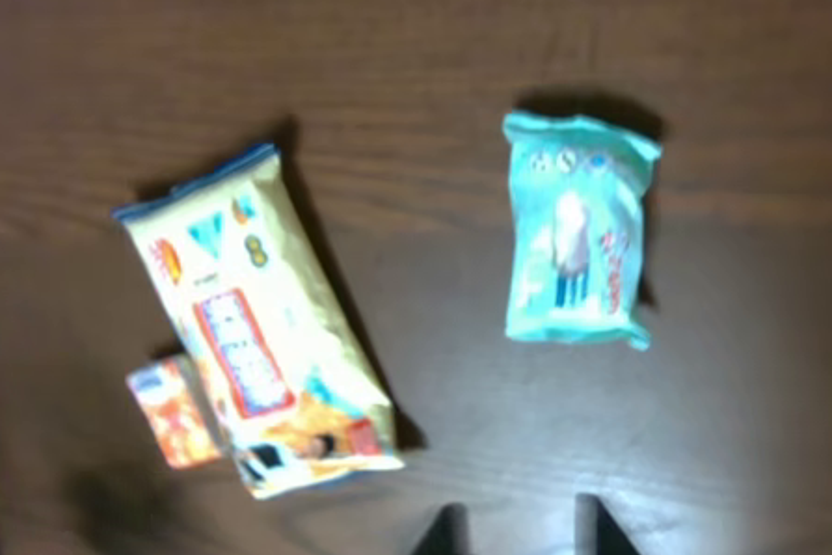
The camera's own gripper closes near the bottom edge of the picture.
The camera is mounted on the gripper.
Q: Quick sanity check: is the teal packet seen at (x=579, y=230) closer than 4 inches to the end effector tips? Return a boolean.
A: False
